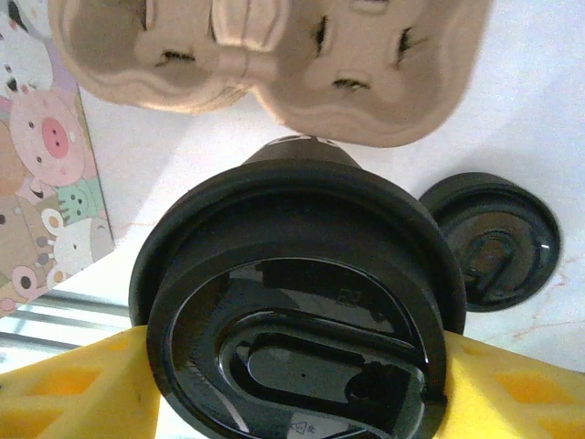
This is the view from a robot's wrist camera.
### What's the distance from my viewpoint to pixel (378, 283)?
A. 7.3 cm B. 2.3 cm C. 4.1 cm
A.

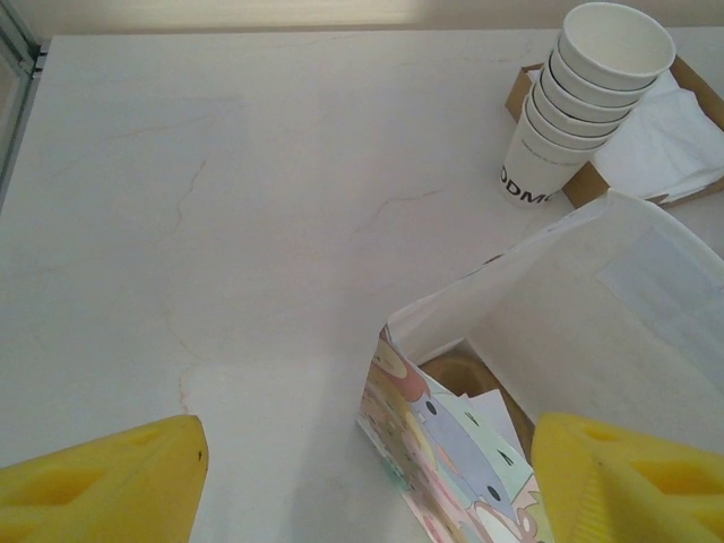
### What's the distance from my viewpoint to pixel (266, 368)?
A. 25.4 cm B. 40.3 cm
B.

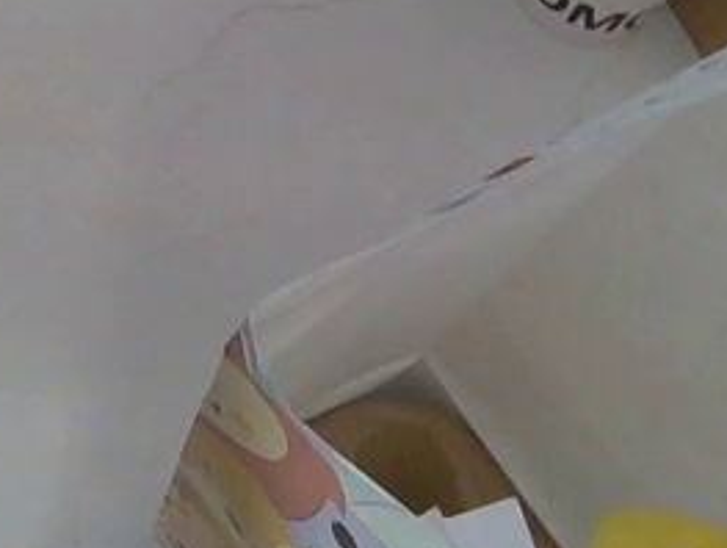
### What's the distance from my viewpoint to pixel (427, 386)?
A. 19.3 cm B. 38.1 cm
B.

